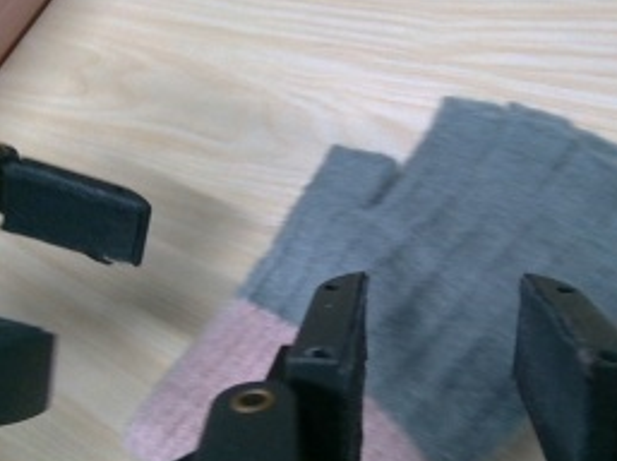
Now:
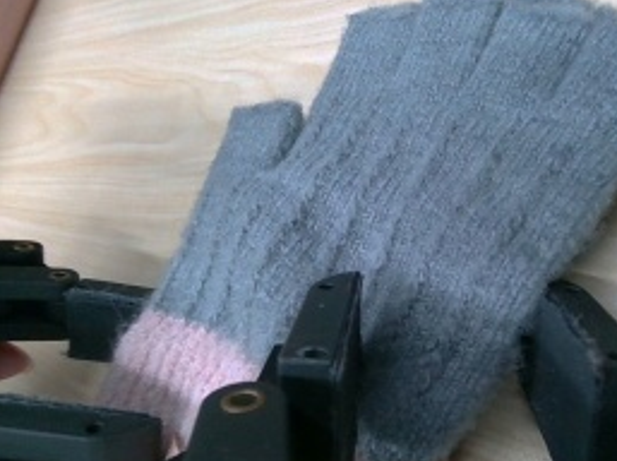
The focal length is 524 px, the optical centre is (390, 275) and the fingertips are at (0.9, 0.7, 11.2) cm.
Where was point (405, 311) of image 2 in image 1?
[468, 356]
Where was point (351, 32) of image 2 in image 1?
[446, 114]
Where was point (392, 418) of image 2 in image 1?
[446, 430]
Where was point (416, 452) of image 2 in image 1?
out of view
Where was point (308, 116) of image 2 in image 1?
[401, 174]
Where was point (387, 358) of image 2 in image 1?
[449, 386]
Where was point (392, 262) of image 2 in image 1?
[464, 315]
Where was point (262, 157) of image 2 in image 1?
[360, 197]
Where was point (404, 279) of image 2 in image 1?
[472, 331]
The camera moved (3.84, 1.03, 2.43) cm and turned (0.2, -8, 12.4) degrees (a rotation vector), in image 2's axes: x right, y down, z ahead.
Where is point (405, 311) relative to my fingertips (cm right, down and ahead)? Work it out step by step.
Match in image 1: (468, 356)
Lens distortion: small
Corrected for the turn = (468, 356) rotated by (-0.2, 8, -12.4) degrees = (561, 333)
Shift in x = 561 - 405 = 156 px
Pixels from centre = 561 - 390 = 171 px
Depth = (focal length * move right - pixels from centre * move ahead) / shift = (524 * 3.84 - 171 * 2.43) / 156 = (2012.16 - 415.53) / 156 = 1596.63 / 156 = 10.2 cm
Right of the camera = (x - centre x) * depth / focal length = (405 - 390) * 10.2 / 524 = 0.3 cm
Down from the camera = (y - centre y) * depth / focal length = (311 - 275) * 10.2 / 524 = 0.7 cm
Offset = (right, down, depth) - fingertips = (0.3, 0.7, 10.2) - (0.9, 0.7, 11.2) = (-0.6, 0.0, -1.0) cm
Would closing now pinch that exact spot? yes
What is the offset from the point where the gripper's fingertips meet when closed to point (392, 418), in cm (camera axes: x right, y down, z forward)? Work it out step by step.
Match in image 1: (446, 430)
Lens distortion: small
Corrected for the turn = (446, 430) rotated by (-0.2, 8, -12.4) degrees = (555, 412)
Shift in x = 555 - 392 = 163 px
Pixels from centre = 555 - 390 = 165 px
Depth = (focal length * move right - pixels from centre * move ahead) / shift = (524 * 3.84 - 165 * 2.43) / 163 = (2012.16 - 400.95) / 163 = 1611.21 / 163 = 9.9 cm
Right of the camera = (x - centre x) * depth / focal length = (392 - 390) * 9.9 / 524 = 0.0 cm
Down from the camera = (y - centre y) * depth / focal length = (418 - 275) * 9.9 / 524 = 2.7 cm
Offset = (right, down, depth) - fingertips = (0.0, 2.7, 9.9) - (0.9, 0.7, 11.2) = (-0.9, 2.0, -1.3) cm
Would closing now pinch that exact spot? maybe
